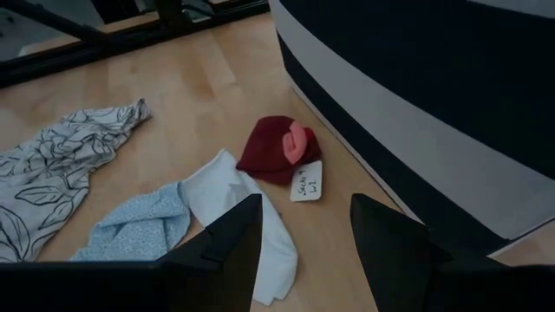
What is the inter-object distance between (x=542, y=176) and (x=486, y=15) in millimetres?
79

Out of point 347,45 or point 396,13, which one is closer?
point 396,13

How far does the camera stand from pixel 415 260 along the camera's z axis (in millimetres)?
63

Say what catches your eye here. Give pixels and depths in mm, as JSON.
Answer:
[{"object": "white garment", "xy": [218, 188], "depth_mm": 333}]

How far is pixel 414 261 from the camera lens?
0.063 m

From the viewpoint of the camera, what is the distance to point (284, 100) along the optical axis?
1.411 ft

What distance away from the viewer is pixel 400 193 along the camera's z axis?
27.1 cm

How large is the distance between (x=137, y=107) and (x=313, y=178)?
0.944 feet

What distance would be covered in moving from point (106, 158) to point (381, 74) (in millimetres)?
361

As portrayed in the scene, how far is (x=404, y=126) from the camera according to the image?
20.5 cm

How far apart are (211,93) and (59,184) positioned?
241mm

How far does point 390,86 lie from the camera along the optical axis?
7.61 inches

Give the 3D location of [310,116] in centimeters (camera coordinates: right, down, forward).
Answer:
(4.3, -5.8, 40.1)

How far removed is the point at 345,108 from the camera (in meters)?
0.283

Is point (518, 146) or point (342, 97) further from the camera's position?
point (342, 97)

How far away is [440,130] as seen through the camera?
0.173 metres

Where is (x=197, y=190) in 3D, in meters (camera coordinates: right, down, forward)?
(-0.098, 0.039, 0.335)

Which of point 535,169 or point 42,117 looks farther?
point 42,117
